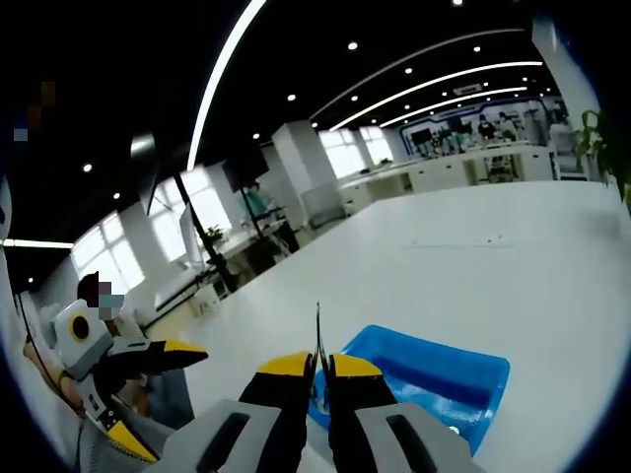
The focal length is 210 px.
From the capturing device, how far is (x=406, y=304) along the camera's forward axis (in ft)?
0.995

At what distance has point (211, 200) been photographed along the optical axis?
385.4cm

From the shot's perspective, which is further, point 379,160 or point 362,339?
point 379,160

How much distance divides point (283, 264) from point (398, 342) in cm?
60.3

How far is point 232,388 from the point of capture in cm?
25.9

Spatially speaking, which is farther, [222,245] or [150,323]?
[150,323]

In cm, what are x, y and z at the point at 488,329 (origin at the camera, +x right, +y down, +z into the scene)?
(21.1, 9.6, 18.0)

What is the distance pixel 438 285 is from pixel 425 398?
20.5 cm

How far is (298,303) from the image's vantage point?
1.473 feet

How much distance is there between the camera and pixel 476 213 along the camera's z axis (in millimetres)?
479

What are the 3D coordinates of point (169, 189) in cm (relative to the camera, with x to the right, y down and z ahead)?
(-301.5, -127.2, 328.6)

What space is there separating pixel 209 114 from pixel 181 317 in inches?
129.13

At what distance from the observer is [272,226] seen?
7.016ft

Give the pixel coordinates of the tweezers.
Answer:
(317, 332)

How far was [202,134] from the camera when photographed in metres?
2.794

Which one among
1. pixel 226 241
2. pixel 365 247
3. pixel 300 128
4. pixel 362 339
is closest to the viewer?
pixel 362 339

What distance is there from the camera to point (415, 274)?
1.200ft

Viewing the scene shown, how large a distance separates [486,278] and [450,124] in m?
5.566
